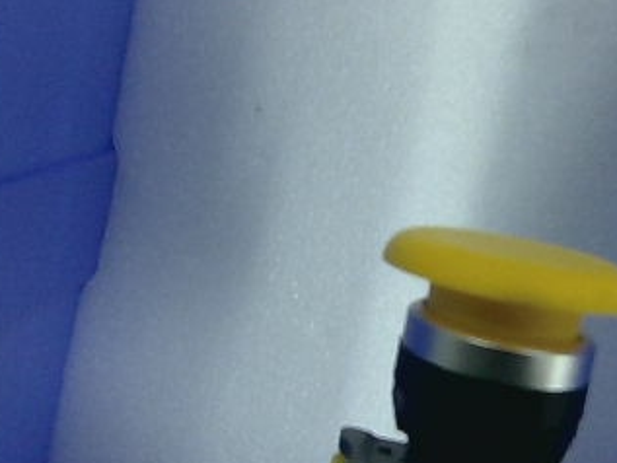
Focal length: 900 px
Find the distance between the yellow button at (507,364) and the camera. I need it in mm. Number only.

127

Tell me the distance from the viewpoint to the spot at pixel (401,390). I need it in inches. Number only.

5.5

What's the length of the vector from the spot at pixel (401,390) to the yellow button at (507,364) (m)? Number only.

0.019

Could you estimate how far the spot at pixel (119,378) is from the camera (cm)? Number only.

24.1

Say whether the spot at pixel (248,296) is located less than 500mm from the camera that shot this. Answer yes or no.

yes

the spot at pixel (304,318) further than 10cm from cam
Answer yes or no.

yes

